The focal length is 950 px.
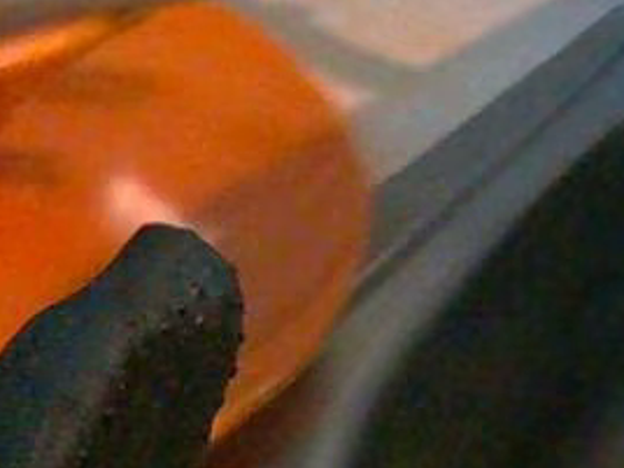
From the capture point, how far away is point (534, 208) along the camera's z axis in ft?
0.887

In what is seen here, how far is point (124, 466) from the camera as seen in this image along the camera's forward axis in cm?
7.5

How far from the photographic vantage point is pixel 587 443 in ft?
1.232

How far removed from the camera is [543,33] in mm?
382

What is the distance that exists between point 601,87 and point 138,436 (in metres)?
0.296

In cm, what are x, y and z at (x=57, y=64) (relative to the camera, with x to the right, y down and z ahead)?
(-3.9, -2.7, 15.6)

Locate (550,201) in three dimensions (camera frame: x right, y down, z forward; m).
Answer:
(0.073, -0.010, 0.280)

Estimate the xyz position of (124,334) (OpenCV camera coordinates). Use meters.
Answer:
(-0.015, 0.008, 0.080)

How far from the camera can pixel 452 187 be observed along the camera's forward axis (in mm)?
264

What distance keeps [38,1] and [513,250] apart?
0.148 meters

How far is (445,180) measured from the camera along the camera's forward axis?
0.267 meters

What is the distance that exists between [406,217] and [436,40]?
144 mm

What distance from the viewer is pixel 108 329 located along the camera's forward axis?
0.080 meters

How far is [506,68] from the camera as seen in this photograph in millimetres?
348

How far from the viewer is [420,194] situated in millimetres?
259
